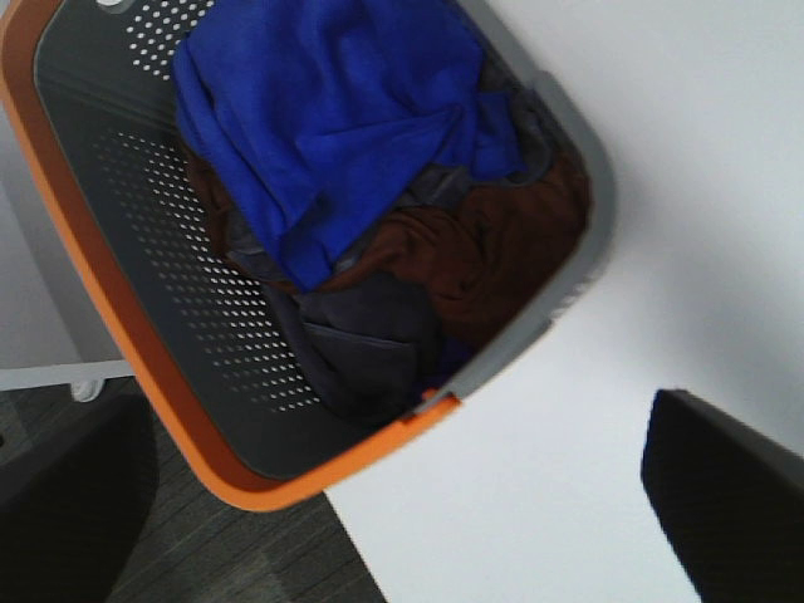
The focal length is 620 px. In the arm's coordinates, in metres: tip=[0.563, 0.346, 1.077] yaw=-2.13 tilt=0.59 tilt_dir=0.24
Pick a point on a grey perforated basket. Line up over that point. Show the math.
Grey perforated basket: at (189, 315)
Where the gripper would land: (604, 340)
Error right in the image ~ -0.244 m
Error up in the image ~ 0.013 m
Image right, in the arm's axes = (cos(yaw), sin(yaw)) = (cos(-2.13), sin(-2.13)) = (-0.531, -0.848)
Image up, in the arm's axes = (-sin(yaw), cos(yaw)) = (0.848, -0.531)
Move = error right * image right + error up * image up = -0.244 * (-0.531, -0.848) + 0.013 * (0.848, -0.531) = (0.141, 0.200) m
Target = tip + move = (0.563, 0.346) + (0.141, 0.200) = (0.704, 0.546) m
Distance to move = sqrt(0.141**2 + 0.200**2) = 0.245 m
Lined up before the move (within 0.02 m)? 0.245 >= 0.02, so no
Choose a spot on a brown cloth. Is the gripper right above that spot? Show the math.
Brown cloth: at (484, 251)
Where the gripper would land: (604, 340)
Error right in the image ~ -0.075 m
Error up in the image ~ 0.061 m
Image right, in the arm's axes = (cos(yaw), sin(yaw)) = (cos(-2.13), sin(-2.13)) = (-0.531, -0.848)
Image up, in the arm's axes = (-sin(yaw), cos(yaw)) = (0.848, -0.531)
Move = error right * image right + error up * image up = -0.075 * (-0.531, -0.848) + 0.061 * (0.848, -0.531) = (0.092, 0.031) m
Target = tip + move = (0.563, 0.346) + (0.092, 0.031) = (0.655, 0.377) m
Distance to move = sqrt(0.092**2 + 0.031**2) = 0.097 m
Lined up (within 0.02 m)? 0.097 >= 0.02, so no
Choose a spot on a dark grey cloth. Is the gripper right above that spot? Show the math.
Dark grey cloth: at (364, 332)
Where the gripper would land: (604, 340)
Error right in the image ~ -0.149 m
Error up in the image ~ 0.003 m
Image right, in the arm's axes = (cos(yaw), sin(yaw)) = (cos(-2.13), sin(-2.13)) = (-0.531, -0.848)
Image up, in the arm's axes = (-sin(yaw), cos(yaw)) = (0.848, -0.531)
Move = error right * image right + error up * image up = -0.149 * (-0.531, -0.848) + 0.003 * (0.848, -0.531) = (0.082, 0.125) m
Target = tip + move = (0.563, 0.346) + (0.082, 0.125) = (0.645, 0.471) m
Distance to move = sqrt(0.082**2 + 0.125**2) = 0.149 m
Lined up (within 0.02 m)? 0.149 >= 0.02, so no
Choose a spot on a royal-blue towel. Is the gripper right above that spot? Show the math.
Royal-blue towel: at (334, 119)
Where the gripper would land: (604, 340)
Error right in the image ~ -0.185 m
Error up in the image ~ 0.158 m
Image right, in the arm's axes = (cos(yaw), sin(yaw)) = (cos(-2.13), sin(-2.13)) = (-0.531, -0.848)
Image up, in the arm's axes = (-sin(yaw), cos(yaw)) = (0.848, -0.531)
Move = error right * image right + error up * image up = -0.185 * (-0.531, -0.848) + 0.158 * (0.848, -0.531) = (0.232, 0.073) m
Target = tip + move = (0.563, 0.346) + (0.232, 0.073) = (0.795, 0.419) m
Distance to move = sqrt(0.232**2 + 0.073**2) = 0.243 m
Lined up (within 0.02 m)? 0.243 >= 0.02, so no
